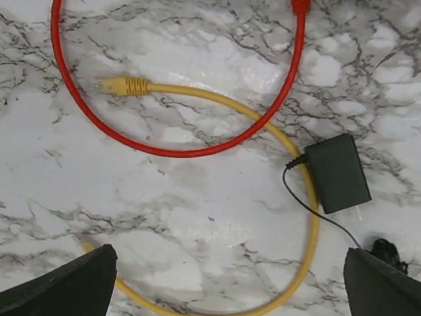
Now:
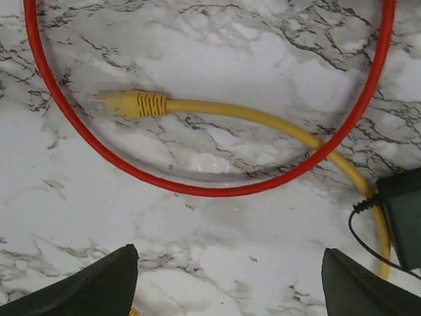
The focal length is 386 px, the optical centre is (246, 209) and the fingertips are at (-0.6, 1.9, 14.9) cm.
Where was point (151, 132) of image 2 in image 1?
[134, 110]
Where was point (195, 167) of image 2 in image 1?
[167, 138]
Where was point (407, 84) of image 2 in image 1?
[320, 74]
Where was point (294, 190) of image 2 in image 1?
[242, 156]
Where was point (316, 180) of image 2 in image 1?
[258, 148]
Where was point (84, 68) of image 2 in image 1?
[89, 60]
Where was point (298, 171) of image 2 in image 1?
[244, 136]
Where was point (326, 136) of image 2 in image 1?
[264, 112]
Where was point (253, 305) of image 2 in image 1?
[211, 264]
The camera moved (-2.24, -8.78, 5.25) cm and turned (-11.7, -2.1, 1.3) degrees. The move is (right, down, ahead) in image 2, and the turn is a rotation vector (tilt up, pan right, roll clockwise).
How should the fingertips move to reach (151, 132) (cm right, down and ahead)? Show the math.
Match in image 1: (134, 110)
Lens distortion: small
Corrected for the turn = (134, 110) rotated by (11.7, 2.1, -1.3) degrees = (138, 24)
Parallax in y = 24 - 132 = -108 px
Pixels from centre = 24 - 209 = -185 px
Depth = (focal length × move down - pixels from centre × move ahead) / parallax = (386 × (-8.78) - (-185) × 5.25) / (-108) = (-3389.08 - (-971.25)) / (-108) = -2417.83 / (-108) = 22.4 cm
Right of the camera = (x - centre x) × depth / focal length = (151 - 246) × 22.4 / 386 = -5.5 cm
Down from the camera = (y - centre y) × depth / focal length = (132 - 209) × 22.4 / 386 = -4.5 cm
Offset = (right, down, depth) - fingertips = (-5.5, -4.5, 22.4) - (-0.6, 1.9, 14.9) = (-4.9, -6.4, 7.5) cm
Is that point where the fingertips would close? no
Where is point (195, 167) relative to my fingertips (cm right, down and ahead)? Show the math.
Match in image 1: (167, 138)
Lens distortion: small
Corrected for the turn = (167, 138) rotated by (11.7, 2.1, -1.3) degrees = (175, 55)
Parallax in y = 55 - 167 = -112 px
Pixels from centre = 55 - 209 = -154 px
Depth = (focal length × move down - pixels from centre × move ahead) / parallax = (386 × (-8.78) - (-154) × 5.25) / (-112) = (-3389.08 - (-808.5)) / (-112) = -2580.58 / (-112) = 23.0 cm
Right of the camera = (x - centre x) × depth / focal length = (195 - 246) × 23.0 / 386 = -3.0 cm
Down from the camera = (y - centre y) × depth / focal length = (167 - 209) × 23.0 / 386 = -2.5 cm
Offset = (right, down, depth) - fingertips = (-3.0, -2.5, 23.0) - (-0.6, 1.9, 14.9) = (-2.4, -4.4, 8.1) cm
Is that point where the fingertips would close? no
